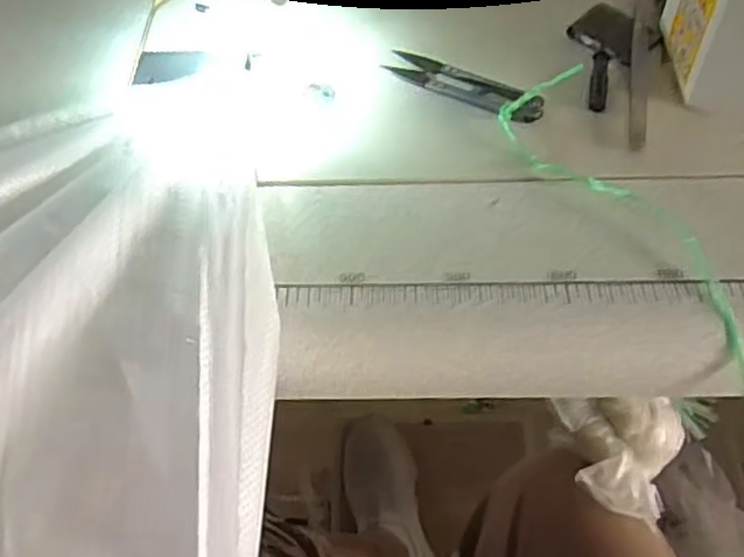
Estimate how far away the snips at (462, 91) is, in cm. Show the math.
Opposite edges: (385, 65), (539, 119)
True span ≈ 9.4 cm
Span in pixels = √((539 − 385)² + (119 − 65)²) = 163 px
Focal length ≈ 740 px
Depth = focal length × true span ÷ span in pixels = 740 × 9.4 ÷ 163 = 42.7 cm
